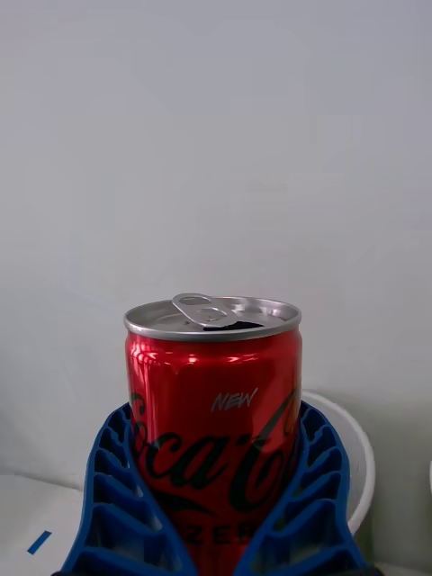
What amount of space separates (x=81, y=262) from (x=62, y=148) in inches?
4.92

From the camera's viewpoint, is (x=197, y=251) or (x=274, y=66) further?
(x=197, y=251)

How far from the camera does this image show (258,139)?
0.950ft

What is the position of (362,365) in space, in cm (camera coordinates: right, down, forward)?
(13.3, 6.9, 31.7)

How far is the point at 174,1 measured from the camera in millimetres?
287

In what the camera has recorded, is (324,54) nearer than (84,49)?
Yes

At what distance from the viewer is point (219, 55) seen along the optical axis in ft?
0.938

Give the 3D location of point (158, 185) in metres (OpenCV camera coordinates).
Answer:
(-0.054, -0.100, 0.342)

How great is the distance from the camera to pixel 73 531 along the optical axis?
1.798 feet

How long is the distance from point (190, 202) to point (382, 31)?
0.191m

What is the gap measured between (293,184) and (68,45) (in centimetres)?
25.5

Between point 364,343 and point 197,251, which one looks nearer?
point 364,343

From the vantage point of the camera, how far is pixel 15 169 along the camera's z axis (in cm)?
40.3

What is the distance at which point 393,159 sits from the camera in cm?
25.2

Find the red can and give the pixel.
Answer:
[213,406]

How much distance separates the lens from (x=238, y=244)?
1.069 feet

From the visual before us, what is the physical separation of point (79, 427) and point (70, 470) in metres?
0.120

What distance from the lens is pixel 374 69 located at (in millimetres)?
243
